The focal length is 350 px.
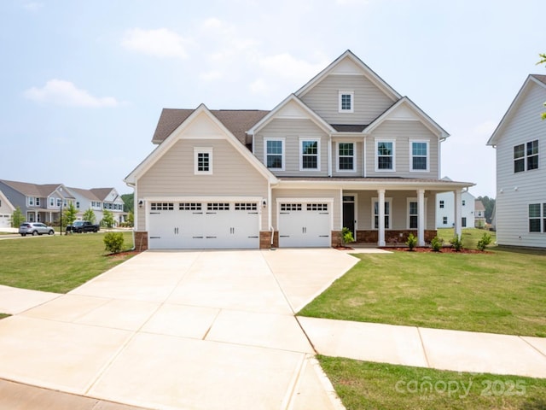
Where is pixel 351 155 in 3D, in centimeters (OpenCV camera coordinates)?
(471, -296, 2131)

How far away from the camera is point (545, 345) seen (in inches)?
219

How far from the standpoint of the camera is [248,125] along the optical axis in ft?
76.6

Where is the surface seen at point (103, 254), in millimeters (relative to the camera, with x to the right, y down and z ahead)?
(-8067, 2337, 16844)

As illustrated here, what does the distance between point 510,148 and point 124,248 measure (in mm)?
23520

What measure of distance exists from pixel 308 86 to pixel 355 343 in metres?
18.2

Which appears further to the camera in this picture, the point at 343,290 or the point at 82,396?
the point at 343,290

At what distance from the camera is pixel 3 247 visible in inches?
858

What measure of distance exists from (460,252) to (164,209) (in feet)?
49.1

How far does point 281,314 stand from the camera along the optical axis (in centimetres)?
696

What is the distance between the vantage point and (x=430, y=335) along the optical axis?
5.89 metres

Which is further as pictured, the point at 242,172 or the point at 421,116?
the point at 421,116

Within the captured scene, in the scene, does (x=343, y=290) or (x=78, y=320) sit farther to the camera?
(x=343, y=290)

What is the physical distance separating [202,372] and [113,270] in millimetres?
8414

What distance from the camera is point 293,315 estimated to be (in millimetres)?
6910

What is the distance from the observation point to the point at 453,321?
6.58 m

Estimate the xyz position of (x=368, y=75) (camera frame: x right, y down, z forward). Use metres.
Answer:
(5.85, -7.88, 21.56)

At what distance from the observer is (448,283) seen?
32.0ft

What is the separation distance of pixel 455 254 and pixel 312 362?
47.5 ft

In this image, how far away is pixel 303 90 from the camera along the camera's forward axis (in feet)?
69.3

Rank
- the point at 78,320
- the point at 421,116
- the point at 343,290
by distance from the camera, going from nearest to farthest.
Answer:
the point at 78,320 → the point at 343,290 → the point at 421,116

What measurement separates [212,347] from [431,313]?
441 centimetres

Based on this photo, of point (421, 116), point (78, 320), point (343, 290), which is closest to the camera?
point (78, 320)
